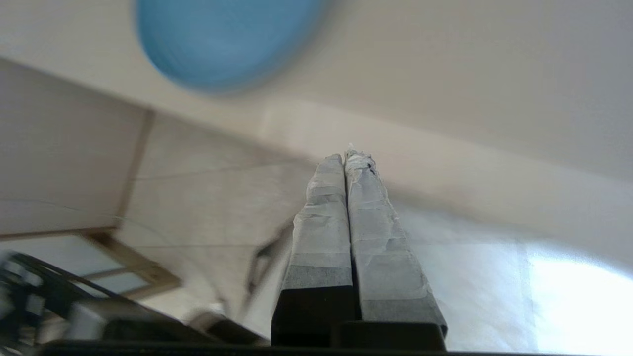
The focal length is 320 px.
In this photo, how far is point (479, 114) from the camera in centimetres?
20.2

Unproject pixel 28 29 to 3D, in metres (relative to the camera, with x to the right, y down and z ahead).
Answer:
(-0.359, -0.187, 0.392)

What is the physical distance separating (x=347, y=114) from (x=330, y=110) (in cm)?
1.4

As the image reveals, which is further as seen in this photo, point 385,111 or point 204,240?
point 204,240

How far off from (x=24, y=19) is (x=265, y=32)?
0.36m

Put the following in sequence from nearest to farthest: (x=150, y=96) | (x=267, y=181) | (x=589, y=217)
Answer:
(x=589, y=217) < (x=150, y=96) < (x=267, y=181)

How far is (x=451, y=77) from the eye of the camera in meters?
0.21

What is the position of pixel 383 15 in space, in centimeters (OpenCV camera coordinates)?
(4.7, -12.0, 23.0)

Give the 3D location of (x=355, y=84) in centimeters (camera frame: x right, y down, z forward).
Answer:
(2.7, -7.0, 23.3)

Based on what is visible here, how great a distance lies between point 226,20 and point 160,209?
1440 millimetres

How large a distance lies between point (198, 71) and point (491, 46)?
0.761 ft

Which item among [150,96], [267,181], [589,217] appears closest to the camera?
[589,217]

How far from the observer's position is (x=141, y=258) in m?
1.49

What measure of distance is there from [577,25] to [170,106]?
314 millimetres

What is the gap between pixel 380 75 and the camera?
0.23 metres

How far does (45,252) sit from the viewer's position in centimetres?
122.6

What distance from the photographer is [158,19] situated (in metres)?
0.30

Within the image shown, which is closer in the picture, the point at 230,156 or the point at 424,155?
the point at 424,155

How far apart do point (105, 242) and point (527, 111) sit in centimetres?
173.5

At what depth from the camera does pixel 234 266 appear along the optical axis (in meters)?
1.35

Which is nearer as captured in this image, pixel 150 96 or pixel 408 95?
pixel 408 95

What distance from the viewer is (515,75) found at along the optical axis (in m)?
0.20

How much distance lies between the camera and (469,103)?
0.673 ft
